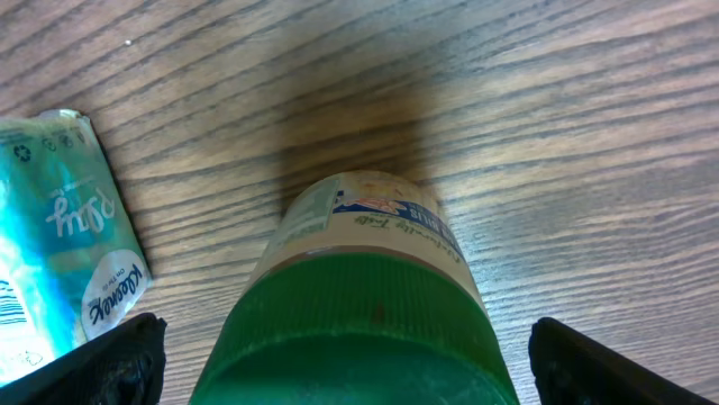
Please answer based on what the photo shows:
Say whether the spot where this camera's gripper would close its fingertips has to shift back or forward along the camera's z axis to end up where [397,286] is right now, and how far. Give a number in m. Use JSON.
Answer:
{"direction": "back", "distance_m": 0.022}

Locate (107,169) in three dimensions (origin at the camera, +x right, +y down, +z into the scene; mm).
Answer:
(-93, -12, 135)

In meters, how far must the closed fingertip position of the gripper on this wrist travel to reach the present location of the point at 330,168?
0.062

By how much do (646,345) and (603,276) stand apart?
4.4 centimetres

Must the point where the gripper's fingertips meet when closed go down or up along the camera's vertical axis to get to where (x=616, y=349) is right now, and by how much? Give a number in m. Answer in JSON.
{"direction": "down", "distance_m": 0.031}

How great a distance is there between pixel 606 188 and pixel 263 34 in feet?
0.434

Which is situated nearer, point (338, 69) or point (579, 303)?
point (338, 69)

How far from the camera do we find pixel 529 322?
0.511 ft

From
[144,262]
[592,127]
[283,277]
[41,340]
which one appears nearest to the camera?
[283,277]

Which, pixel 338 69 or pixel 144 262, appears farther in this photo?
pixel 144 262

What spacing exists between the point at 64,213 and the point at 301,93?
0.082 metres

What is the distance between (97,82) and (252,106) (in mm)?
55

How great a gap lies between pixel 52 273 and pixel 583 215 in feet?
0.582

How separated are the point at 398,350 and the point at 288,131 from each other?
0.296ft

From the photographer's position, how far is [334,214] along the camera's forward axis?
99 mm

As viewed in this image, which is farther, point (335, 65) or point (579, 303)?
point (579, 303)

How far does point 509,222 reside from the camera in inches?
5.48

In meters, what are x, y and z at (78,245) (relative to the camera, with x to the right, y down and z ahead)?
(-0.087, 0.014, 0.113)

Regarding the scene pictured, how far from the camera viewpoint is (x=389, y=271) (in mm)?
77

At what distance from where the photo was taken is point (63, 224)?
109 millimetres

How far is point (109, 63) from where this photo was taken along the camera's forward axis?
0.123 m

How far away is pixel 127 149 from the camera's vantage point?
0.135 meters

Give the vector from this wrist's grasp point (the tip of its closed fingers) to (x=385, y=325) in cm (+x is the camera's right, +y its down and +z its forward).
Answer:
(0.5, -1.3, -3.2)

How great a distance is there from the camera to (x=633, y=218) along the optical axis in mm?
136

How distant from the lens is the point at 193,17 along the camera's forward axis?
0.117 metres

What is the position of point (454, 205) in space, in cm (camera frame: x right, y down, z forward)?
(3.7, 0.2, 13.8)

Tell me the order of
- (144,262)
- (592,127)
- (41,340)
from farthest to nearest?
(144,262) > (592,127) > (41,340)
